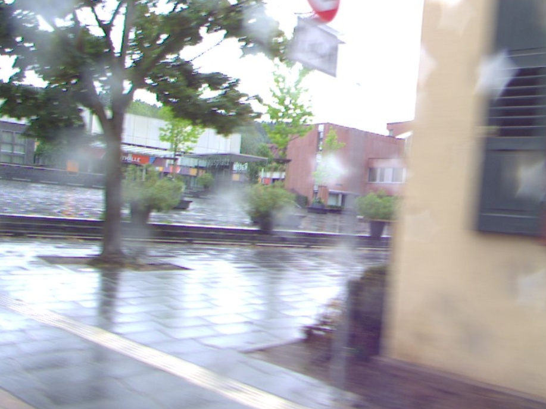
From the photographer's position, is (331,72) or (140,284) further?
(140,284)

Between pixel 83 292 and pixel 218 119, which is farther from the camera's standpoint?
pixel 218 119

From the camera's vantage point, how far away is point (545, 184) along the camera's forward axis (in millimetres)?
3181

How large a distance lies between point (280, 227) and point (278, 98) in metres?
5.63

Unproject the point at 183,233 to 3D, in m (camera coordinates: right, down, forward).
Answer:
(-2.36, 0.78, 16.54)

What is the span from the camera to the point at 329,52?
4062mm

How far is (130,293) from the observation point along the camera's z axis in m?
7.91

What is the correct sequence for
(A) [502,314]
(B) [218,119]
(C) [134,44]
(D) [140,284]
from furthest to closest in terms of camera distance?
(C) [134,44]
(B) [218,119]
(D) [140,284]
(A) [502,314]

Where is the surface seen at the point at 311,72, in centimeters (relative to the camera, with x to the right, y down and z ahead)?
(26, -84, 390)

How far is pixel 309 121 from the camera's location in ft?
74.9

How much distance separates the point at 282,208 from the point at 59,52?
9689 mm

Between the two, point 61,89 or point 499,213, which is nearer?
point 499,213

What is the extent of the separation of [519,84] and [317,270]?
8.31 metres

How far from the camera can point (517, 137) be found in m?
3.33

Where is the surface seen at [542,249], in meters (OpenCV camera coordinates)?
(1.55, 0.25, 3.19)

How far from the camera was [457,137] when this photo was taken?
367 cm

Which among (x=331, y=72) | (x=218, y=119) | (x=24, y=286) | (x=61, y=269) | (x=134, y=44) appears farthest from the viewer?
(x=134, y=44)

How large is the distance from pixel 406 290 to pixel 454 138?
101 cm

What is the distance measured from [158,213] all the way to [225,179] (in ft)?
162

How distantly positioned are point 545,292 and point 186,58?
29.5 ft

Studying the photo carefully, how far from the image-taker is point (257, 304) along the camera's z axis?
7735 mm

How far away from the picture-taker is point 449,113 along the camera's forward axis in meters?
3.71

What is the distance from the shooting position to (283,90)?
2181 cm
